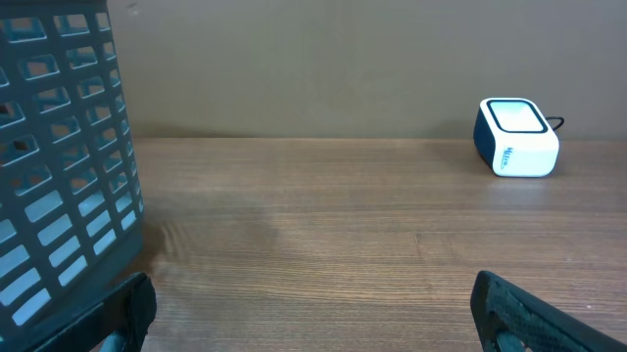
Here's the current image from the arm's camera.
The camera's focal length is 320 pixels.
[request] How far are the tips of the gripper jaws from the grid-walled basket at (71, 195)?
Options: 245 millimetres | 165 millimetres | 110 millimetres | 74 millimetres
[reply] 245 millimetres
